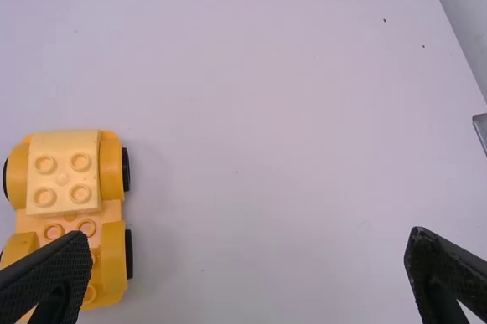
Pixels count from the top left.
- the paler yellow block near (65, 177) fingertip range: 4.5 inches
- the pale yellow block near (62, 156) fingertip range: 4.8 inches
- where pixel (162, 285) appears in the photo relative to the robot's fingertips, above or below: below
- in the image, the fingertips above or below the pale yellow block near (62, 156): below
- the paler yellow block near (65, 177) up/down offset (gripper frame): 0.8 inches down
